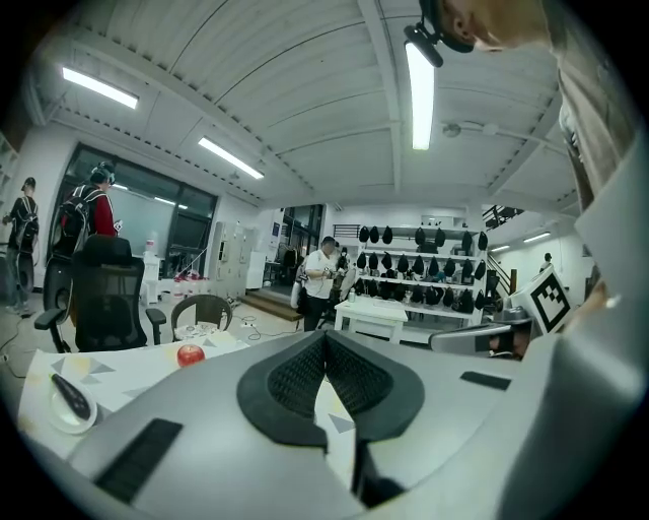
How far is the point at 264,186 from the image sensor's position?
3.498 meters

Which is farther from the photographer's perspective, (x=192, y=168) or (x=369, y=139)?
(x=192, y=168)

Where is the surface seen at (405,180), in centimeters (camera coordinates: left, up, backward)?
(-163.4, 151.7, -263.2)

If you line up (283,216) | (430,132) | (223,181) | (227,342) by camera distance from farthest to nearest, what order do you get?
(283,216)
(223,181)
(430,132)
(227,342)

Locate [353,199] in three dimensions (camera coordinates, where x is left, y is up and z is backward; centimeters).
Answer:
(-68.6, 127.7, -325.5)

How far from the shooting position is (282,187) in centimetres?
349.9

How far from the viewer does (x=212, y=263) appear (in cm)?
306.2

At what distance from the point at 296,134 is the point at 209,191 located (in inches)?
105.66

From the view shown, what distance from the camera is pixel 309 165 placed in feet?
8.535

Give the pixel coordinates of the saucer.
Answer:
(67, 416)

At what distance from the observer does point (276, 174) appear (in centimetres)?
292.9

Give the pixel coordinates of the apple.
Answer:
[189,353]

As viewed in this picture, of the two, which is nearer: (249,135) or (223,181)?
(249,135)

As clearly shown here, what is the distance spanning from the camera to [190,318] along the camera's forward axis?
1973 mm

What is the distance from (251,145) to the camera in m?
1.878

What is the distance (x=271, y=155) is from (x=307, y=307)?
2519 mm

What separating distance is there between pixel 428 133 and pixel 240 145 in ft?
8.788

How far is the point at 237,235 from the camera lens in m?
3.376

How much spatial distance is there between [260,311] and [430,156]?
4207 mm
